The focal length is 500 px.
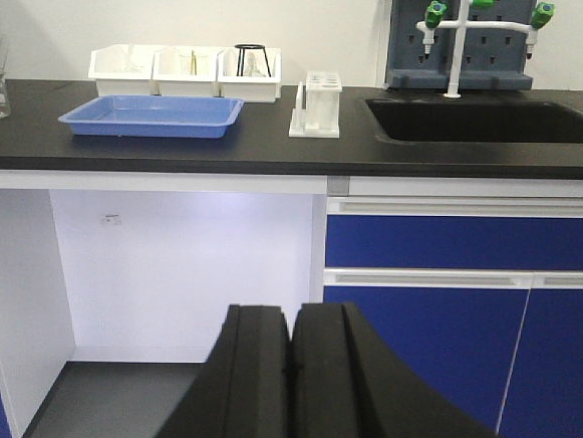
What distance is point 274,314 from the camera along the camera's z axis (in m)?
0.11

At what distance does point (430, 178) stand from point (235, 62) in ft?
2.25

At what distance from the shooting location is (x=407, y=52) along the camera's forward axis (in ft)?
4.71

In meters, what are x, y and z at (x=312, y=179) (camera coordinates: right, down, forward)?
(0.036, -0.068, 0.852)

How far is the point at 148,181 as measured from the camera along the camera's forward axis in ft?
2.80

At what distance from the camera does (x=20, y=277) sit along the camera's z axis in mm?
1131

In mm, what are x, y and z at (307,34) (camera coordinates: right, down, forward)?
(47, -536, 1445)

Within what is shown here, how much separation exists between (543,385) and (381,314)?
37.9cm

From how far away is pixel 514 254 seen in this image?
92.4 cm

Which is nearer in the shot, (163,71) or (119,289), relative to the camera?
(163,71)

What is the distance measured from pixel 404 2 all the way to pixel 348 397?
4.835ft

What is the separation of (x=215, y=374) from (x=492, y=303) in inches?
38.06

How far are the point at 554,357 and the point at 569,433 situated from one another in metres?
0.21

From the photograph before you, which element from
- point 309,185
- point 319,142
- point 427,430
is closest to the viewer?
point 427,430

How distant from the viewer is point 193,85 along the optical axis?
1239 mm

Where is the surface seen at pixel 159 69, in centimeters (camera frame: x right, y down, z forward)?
(-32.9, -37.1, 123.7)

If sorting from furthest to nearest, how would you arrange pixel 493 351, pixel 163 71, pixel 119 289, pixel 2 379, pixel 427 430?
1. pixel 119 289
2. pixel 163 71
3. pixel 2 379
4. pixel 493 351
5. pixel 427 430

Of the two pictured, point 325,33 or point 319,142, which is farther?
point 325,33

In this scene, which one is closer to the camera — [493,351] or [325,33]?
[493,351]

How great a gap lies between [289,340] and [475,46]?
1517 mm

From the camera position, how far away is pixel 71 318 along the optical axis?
1407mm

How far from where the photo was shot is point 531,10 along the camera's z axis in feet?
4.55

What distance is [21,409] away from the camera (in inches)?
45.70
